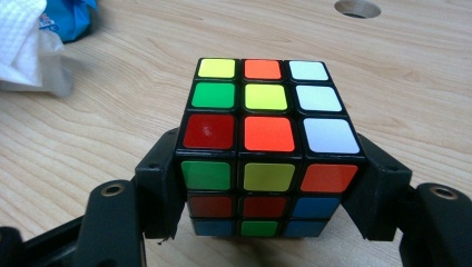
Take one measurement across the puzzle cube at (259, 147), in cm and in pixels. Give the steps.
Physical size ≈ 5.5 cm
Opposite edges: (176, 147), (360, 147)
Size in the image = 360 - 176 = 184 px
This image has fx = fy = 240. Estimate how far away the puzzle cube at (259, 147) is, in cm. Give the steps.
Depth = focal length × physical size / size in the image = 240 × 5.5 / 184 = 7.2 cm
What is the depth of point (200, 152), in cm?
6.8
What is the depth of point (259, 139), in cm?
7.0
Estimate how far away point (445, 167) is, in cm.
13.8
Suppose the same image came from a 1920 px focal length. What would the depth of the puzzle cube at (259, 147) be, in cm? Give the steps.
Depth = focal length × physical size / size in the image = 1920 × 5.5 / 184 = 57.4 cm
